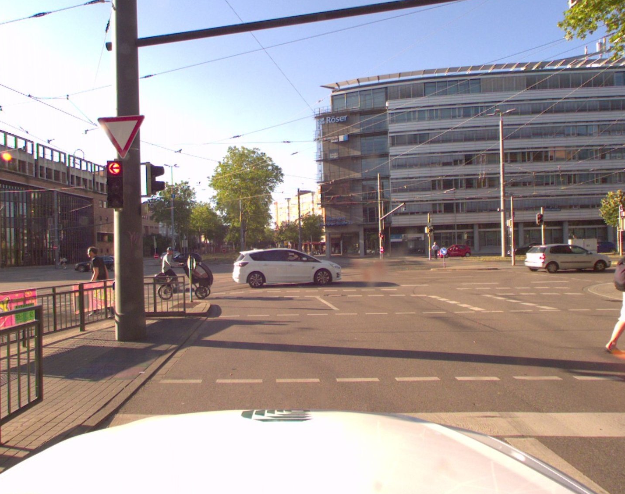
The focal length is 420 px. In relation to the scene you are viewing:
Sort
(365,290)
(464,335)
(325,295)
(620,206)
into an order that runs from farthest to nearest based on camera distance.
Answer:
(620,206), (365,290), (325,295), (464,335)

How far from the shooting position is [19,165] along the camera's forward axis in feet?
204

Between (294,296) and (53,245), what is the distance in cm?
5622

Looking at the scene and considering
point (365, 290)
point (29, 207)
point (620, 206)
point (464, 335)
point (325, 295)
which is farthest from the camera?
point (29, 207)

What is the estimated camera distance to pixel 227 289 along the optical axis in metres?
17.4

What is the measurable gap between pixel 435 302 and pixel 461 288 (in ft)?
13.4

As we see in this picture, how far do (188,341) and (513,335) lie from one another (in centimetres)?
565

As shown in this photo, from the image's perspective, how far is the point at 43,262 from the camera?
62.3 metres

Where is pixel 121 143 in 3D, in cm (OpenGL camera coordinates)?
(-339, 179, -719)

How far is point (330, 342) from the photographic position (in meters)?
7.20

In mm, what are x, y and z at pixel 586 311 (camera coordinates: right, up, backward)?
(6204, -1468, -10427)

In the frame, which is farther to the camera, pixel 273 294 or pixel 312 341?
pixel 273 294

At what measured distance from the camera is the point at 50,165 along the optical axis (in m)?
68.0

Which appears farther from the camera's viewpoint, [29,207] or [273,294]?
[29,207]

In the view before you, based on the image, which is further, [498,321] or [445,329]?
[498,321]

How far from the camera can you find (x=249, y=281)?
17.8 metres

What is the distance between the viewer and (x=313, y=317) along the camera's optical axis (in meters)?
9.73

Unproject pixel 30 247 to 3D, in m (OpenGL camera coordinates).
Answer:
(-42.92, -0.08, -60.39)

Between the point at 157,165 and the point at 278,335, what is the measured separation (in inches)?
149

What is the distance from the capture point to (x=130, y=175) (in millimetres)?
7294

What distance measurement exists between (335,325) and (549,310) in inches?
224

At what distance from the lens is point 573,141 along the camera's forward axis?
2412 inches

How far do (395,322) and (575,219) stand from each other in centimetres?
6364
